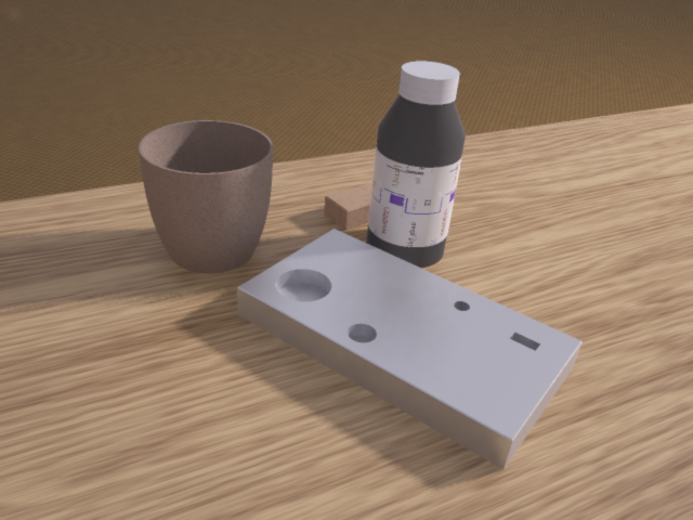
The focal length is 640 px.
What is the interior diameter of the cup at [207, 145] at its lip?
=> 7 cm.
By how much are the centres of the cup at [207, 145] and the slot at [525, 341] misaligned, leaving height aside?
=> 18 cm.
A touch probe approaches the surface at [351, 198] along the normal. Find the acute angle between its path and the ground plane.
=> 90°.
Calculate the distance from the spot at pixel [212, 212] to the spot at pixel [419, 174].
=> 11 cm.
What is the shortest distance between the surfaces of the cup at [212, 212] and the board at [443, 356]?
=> 2 cm.
